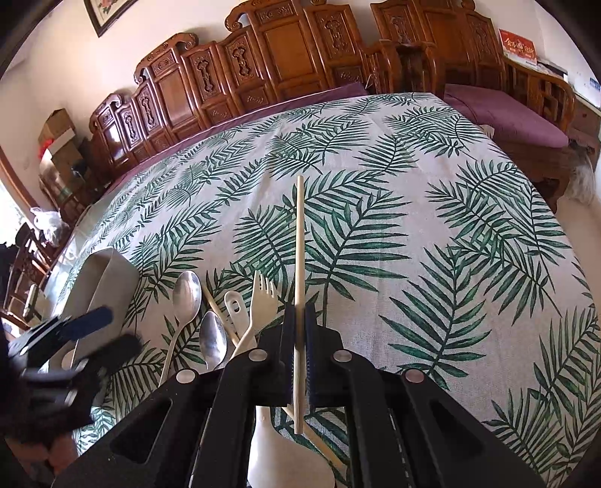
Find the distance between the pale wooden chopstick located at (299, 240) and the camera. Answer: It's roughly 6.1 inches from the lens.
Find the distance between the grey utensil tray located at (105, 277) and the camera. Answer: It's roughly 7.9 inches from the lens.
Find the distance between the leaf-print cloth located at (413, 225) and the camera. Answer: It's roughly 7.2 inches from the lens.
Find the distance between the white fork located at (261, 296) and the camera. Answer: It's roughly 6.9 inches from the lens.
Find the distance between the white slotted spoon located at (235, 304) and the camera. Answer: It's roughly 6.9 inches from the lens.
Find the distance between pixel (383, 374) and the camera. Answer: It's roughly 2.8 inches from the lens.
